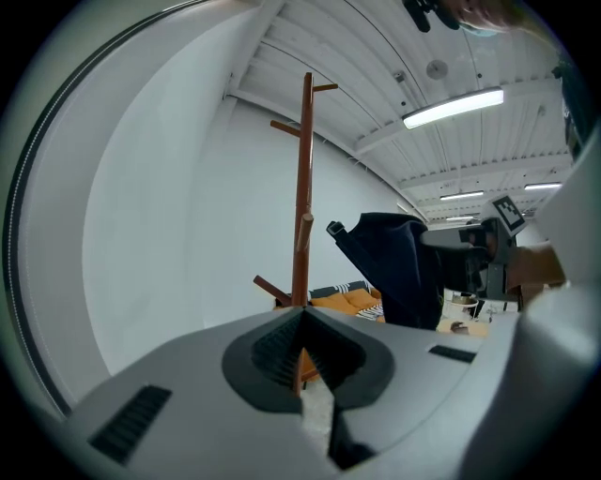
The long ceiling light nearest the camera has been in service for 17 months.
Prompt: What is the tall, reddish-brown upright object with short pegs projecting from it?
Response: A wooden coat rack.

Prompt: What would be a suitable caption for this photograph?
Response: A wrist-level fisheye view shows an indoor workspace with white walls and ceiling lights.

Prompt: Of pixel x=235, y=257 and pixel x=392, y=205, is the latter farther from the camera? Return a boolean.
Response: true

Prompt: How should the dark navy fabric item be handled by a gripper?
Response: It should be gripped firmly by a gathered fold of the fabric and moved slowly so that it does not snag.

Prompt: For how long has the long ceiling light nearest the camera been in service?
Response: The ceiling light nearest the camera has been in service for 17 months.

Prompt: How far does the camera sit from pixel x=415, y=174?
Response: 223 centimetres

Prompt: Tell me if the spot at x=400, y=268 is beyond 8 centimetres from the camera. Return a boolean.
Response: true

